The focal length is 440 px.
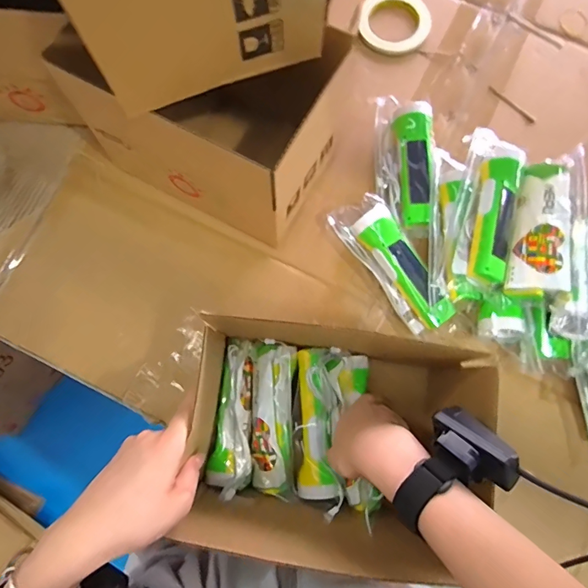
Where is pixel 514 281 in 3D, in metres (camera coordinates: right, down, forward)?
(0.257, -0.015, 0.511)

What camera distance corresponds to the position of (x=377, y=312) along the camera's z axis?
0.576m

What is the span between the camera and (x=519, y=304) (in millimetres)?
527

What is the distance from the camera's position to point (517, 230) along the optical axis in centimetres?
53.1

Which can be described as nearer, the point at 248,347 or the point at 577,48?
the point at 248,347

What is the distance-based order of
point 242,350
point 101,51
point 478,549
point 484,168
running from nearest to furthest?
point 478,549 → point 101,51 → point 242,350 → point 484,168

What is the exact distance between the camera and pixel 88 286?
24.05 inches

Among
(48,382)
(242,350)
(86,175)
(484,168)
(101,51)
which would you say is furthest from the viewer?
(48,382)

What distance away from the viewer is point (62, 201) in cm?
61.9

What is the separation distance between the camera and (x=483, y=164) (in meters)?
0.554

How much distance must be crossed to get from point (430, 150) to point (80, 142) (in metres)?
0.494

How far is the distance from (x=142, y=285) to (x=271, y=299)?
0.181 meters

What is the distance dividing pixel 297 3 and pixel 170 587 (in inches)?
19.81

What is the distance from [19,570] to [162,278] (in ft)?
1.204

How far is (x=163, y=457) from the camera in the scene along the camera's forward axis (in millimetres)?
350

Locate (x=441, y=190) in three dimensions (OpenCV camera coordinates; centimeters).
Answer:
(19.1, -13.4, 56.8)

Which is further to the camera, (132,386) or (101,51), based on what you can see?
(132,386)

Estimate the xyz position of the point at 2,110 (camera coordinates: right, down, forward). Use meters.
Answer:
(-0.419, -0.264, 0.630)

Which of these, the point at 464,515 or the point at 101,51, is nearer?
the point at 464,515

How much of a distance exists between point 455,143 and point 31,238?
613 mm

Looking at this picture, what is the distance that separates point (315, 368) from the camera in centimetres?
50.8

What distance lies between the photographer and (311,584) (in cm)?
37.6

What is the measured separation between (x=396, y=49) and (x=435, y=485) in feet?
2.050
